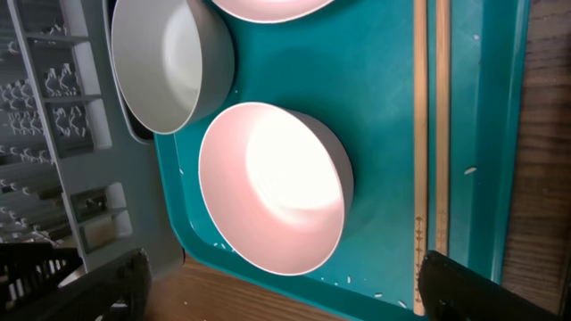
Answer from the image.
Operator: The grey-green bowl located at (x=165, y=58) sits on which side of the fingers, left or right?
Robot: Left, that's it.
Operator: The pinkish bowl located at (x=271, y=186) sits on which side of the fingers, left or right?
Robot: Left, that's it.
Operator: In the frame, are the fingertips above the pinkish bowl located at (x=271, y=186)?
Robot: No.
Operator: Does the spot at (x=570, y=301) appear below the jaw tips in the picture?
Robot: Yes.
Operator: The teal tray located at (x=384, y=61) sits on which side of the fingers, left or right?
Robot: Right, that's it.
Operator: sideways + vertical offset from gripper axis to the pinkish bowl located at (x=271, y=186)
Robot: You'd move 1.0 cm to the left and 5.0 cm down.
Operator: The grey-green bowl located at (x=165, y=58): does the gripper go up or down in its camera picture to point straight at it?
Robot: The gripper should go up.
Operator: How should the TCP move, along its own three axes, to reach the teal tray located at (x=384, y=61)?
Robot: The TCP reaches the teal tray located at (x=384, y=61) after a tool-frame translation of 6.1 cm to the right, 5.2 cm up and 11.2 cm forward.
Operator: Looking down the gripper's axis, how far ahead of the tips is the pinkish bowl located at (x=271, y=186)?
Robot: Approximately 13.9 cm.
